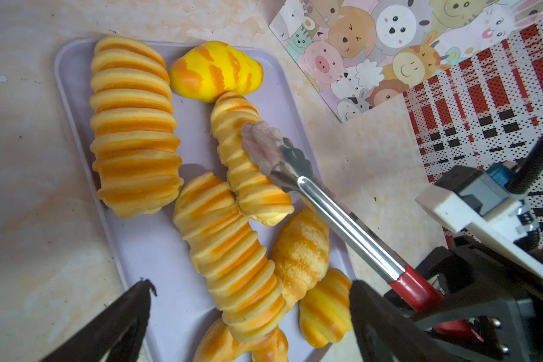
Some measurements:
[request] If you stood opposite the camera facing the lens, which side is the lavender tray at x=147, y=247 on, right or left?
[A] left
[B] right
[reply] B
[request] Hit the lavender tray at x=147, y=247 from its left side, as seen in the image: would it move toward the picture's middle?
[A] no
[B] yes
[reply] B
